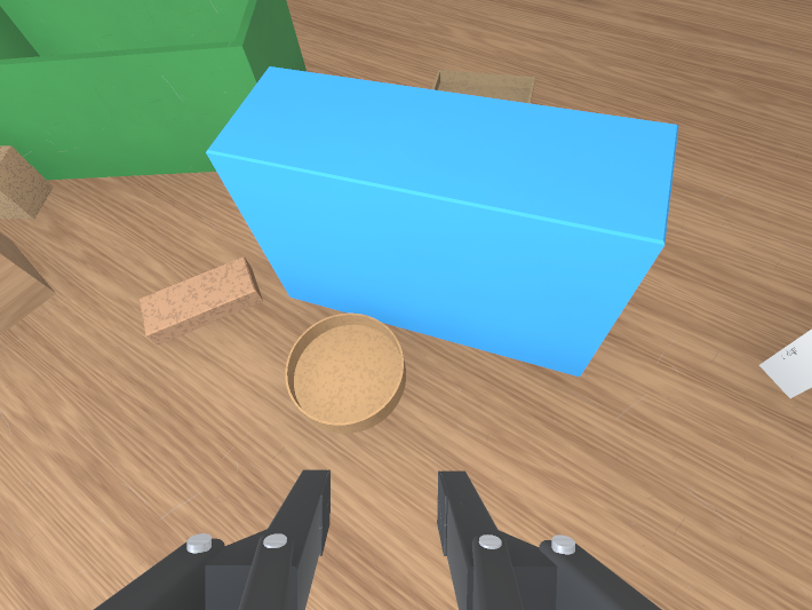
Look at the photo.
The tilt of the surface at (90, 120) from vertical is 0 degrees.
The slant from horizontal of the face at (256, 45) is 90 degrees.
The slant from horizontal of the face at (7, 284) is 90 degrees.
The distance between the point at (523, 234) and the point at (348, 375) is 12 cm.
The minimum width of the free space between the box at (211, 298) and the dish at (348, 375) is 4 cm.
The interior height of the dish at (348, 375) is 1 cm.
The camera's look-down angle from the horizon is 60 degrees.
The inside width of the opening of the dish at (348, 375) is 6 cm.
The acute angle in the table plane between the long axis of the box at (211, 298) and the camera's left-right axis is 24 degrees.
